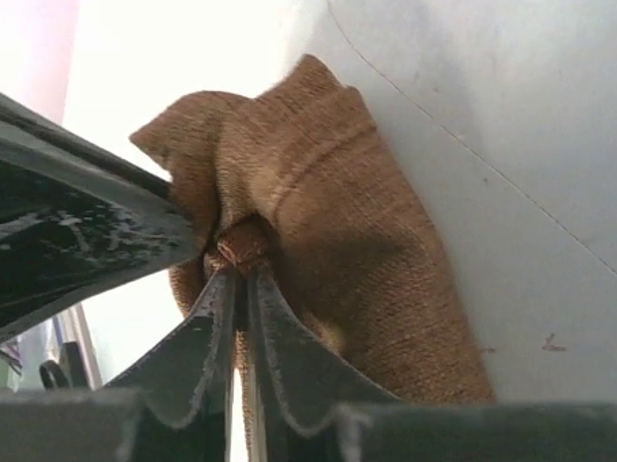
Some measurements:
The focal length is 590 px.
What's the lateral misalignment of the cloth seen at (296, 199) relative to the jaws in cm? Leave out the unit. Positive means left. -1.2
